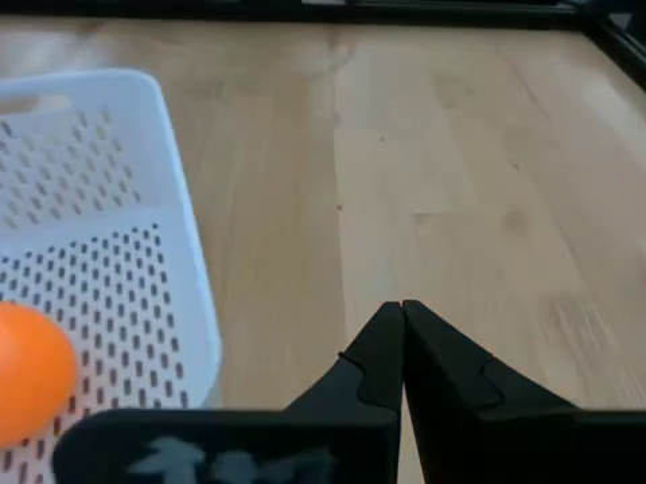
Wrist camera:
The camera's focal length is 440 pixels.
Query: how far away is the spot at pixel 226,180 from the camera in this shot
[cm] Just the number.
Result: 29.7
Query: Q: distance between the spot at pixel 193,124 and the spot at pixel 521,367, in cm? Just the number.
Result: 28.3
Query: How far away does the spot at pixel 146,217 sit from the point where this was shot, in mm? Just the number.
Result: 271
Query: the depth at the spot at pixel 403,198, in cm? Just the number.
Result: 28.5
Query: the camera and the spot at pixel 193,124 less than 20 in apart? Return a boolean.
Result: true
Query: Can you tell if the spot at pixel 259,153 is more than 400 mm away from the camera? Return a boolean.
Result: false
